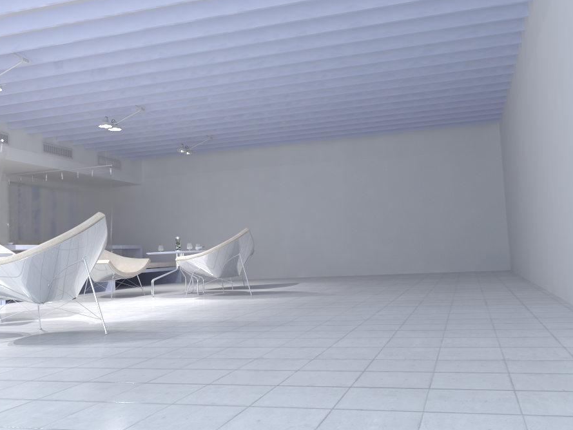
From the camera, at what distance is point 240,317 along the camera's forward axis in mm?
4152

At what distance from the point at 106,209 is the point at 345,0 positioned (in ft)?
18.7

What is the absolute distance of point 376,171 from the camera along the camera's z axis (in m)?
10.4

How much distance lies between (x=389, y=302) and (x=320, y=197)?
19.6 feet

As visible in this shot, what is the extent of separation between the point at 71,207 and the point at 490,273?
266 inches

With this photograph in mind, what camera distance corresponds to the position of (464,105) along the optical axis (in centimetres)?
817

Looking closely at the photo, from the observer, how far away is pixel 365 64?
6158mm

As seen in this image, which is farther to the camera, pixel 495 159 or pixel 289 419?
pixel 495 159

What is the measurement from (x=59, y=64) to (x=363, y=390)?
547 centimetres

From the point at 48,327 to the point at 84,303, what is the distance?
2.32 meters

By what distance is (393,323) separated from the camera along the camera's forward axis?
133 inches

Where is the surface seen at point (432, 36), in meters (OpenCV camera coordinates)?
(1.45, -1.77, 5.60)

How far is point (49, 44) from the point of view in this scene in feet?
17.3

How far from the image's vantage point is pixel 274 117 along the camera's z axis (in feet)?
28.5

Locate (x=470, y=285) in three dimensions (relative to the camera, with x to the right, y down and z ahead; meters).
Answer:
(2.02, 0.78, 6.25)

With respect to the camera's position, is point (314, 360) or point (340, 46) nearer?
point (314, 360)

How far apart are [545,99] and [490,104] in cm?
417

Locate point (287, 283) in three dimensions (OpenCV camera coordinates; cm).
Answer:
(1, 103, 854)

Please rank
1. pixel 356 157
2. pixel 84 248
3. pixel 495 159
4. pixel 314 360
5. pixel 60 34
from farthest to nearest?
1. pixel 356 157
2. pixel 495 159
3. pixel 60 34
4. pixel 84 248
5. pixel 314 360

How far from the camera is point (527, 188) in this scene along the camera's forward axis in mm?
6132

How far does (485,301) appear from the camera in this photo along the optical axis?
14.6 feet

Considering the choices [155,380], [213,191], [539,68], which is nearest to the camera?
[155,380]
